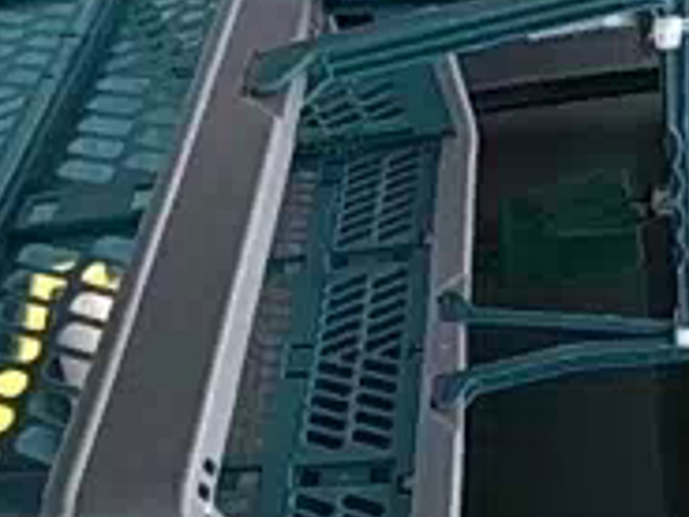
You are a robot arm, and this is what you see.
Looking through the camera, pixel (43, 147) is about 232 mm away.
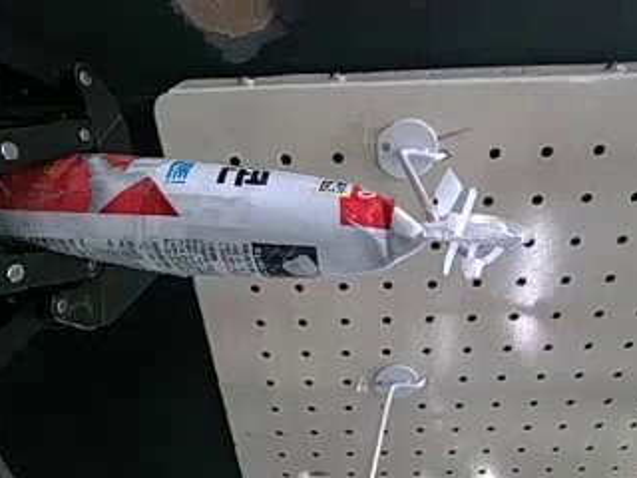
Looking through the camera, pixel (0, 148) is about 94 mm away.
